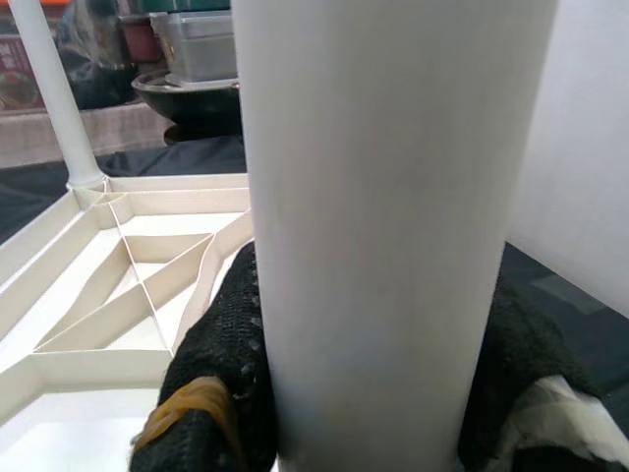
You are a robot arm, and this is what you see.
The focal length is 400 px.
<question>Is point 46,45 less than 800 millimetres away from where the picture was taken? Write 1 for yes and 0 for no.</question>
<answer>1</answer>
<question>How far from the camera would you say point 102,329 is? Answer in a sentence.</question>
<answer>Point 102,329 sits 258 millimetres from the camera.</answer>
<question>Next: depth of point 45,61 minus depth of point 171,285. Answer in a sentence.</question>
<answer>The difference in camera distance, point 45,61 minus point 171,285, is 81 millimetres.</answer>
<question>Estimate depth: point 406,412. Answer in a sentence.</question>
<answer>Along the camera's viewing axis, point 406,412 is 57 millimetres out.</answer>
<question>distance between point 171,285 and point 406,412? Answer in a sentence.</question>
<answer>Measured in 3D, the distance from point 171,285 to point 406,412 is 269 millimetres.</answer>
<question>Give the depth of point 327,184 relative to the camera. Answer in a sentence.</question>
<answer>As far as I can tell, point 327,184 is 50 millimetres from the camera.</answer>
